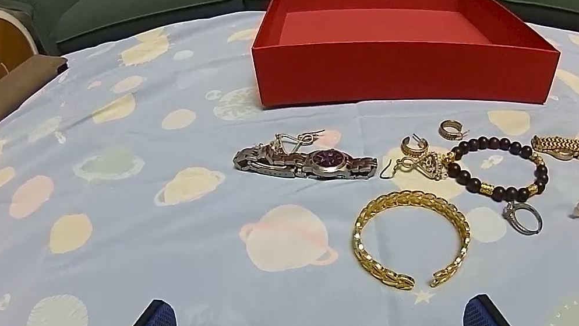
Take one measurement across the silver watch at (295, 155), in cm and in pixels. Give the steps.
Real size ~ 8.6 cm
Edges: (239, 151), (377, 161)
Size in pixels = sqrt((377 - 239)**2 + (161 - 151)**2) = 138 px
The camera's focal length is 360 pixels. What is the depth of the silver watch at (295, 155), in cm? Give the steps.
Depth = focal length * real size / size in pixels = 360 * 8.6 / 138 = 22.4 cm
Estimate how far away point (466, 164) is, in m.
0.213
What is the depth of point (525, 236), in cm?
17.1
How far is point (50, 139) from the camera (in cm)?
27.7
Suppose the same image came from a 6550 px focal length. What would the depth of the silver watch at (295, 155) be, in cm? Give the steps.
Depth = focal length * real size / size in pixels = 6550 * 8.6 / 138 = 408.2 cm
